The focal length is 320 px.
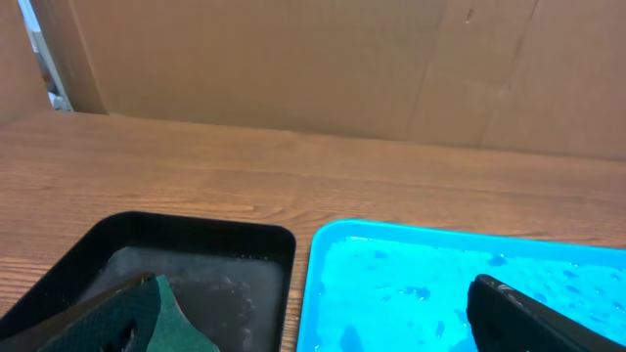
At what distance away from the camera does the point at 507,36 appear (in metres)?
0.51

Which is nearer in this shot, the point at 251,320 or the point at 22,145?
the point at 251,320

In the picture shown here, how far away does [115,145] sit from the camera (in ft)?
1.69

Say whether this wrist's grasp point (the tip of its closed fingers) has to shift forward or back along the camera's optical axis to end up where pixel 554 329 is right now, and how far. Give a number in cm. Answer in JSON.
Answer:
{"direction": "back", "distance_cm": 3.0}

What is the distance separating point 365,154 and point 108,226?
39.2 cm

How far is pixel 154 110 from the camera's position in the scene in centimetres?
62.6

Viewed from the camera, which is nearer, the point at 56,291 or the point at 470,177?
the point at 56,291

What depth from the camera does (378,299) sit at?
290 millimetres

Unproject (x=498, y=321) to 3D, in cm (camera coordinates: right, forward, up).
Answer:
(4.8, 8.2, -3.8)

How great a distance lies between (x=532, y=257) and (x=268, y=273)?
0.29 metres

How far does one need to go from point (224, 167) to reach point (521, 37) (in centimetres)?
51.3

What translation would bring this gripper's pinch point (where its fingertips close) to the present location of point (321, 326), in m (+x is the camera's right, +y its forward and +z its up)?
(0.007, 0.167, -0.090)

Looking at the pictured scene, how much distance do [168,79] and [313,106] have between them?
0.898 feet

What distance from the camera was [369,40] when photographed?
1.714ft

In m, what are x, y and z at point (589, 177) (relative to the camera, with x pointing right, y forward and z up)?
(0.474, 0.541, -0.001)

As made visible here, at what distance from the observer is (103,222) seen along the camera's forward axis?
0.953 ft

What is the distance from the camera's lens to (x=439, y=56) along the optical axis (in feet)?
1.73

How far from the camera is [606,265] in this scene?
34.8 centimetres

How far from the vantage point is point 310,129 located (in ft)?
2.04

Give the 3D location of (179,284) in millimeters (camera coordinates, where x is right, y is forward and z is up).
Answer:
(-123, 288, -98)

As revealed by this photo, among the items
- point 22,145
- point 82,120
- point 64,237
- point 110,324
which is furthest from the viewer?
point 82,120

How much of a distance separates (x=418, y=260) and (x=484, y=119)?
0.38 meters

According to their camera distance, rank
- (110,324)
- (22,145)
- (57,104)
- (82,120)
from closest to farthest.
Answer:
(110,324) < (22,145) < (82,120) < (57,104)

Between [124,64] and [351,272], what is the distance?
557 mm

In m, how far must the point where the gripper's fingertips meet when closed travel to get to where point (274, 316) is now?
0.19

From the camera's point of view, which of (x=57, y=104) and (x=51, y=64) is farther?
(x=57, y=104)

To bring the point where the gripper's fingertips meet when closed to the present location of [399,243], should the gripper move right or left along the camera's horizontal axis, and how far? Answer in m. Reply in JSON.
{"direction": "right", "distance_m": 0.097}
